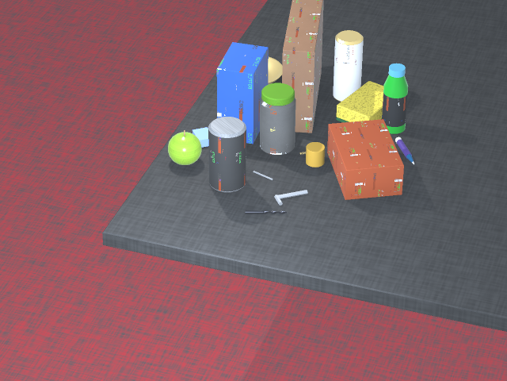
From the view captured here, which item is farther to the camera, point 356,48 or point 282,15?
point 282,15

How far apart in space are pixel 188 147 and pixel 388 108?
0.387 meters

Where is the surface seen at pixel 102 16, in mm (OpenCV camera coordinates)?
(-450, -518, 4807)

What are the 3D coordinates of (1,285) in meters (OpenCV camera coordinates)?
(-0.583, 0.219, 3.739)

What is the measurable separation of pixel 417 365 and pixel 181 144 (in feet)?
3.010

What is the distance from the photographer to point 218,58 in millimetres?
4606

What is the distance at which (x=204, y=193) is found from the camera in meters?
2.853

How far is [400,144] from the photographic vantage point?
296.9cm

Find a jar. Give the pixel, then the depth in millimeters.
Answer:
[277, 119], 2902 millimeters

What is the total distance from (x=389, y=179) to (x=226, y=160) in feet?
0.942

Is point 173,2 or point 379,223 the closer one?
point 379,223

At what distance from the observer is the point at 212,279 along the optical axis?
3763 mm

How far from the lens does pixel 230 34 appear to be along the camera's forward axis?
4.721 m

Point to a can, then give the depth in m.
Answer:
(227, 154), 2.805 m

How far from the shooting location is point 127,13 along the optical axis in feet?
15.828

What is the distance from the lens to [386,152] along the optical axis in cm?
284.8

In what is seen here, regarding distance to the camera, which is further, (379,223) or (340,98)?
(340,98)

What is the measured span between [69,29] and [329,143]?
196.4 centimetres

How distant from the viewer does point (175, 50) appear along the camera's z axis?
464.2 centimetres
